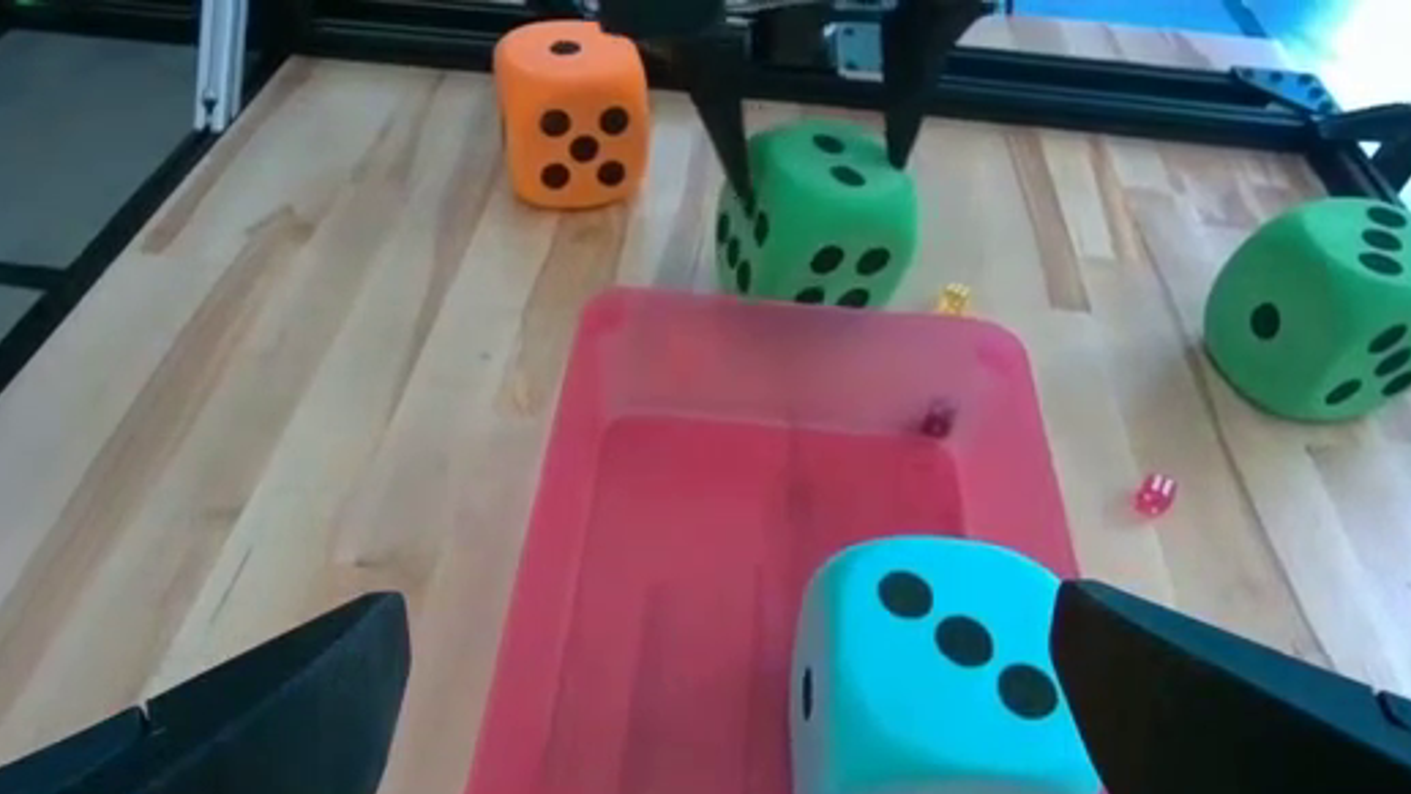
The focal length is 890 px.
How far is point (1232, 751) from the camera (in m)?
0.079
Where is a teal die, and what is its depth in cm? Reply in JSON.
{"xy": [940, 762], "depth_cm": 23.7}
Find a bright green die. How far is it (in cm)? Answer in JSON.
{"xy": [1346, 296], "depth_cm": 39.1}
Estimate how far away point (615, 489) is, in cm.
39.4
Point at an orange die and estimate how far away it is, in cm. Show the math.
Position in the image: (571, 77)
Opposite edges: (503, 121), (644, 105)
Size in pixels = sqrt((644 - 503)**2 + (121 - 105)**2) = 142 px
True size ~ 7.9 cm
Distance = focal length * true size / size in pixels = 890 * 7.9 / 142 = 49.5 cm
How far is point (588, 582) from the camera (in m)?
0.363
